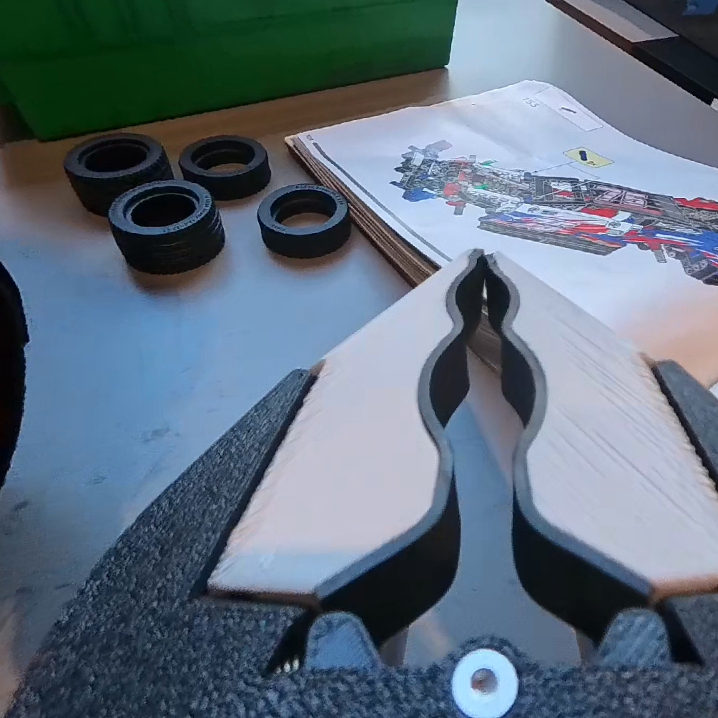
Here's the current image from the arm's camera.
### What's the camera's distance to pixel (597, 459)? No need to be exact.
7 cm

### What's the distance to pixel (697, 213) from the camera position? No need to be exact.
24 cm

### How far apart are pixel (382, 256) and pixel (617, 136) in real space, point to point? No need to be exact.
19 cm

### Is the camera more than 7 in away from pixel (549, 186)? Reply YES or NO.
YES

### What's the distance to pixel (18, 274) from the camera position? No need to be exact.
29 cm

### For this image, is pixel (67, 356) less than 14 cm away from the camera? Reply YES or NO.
NO

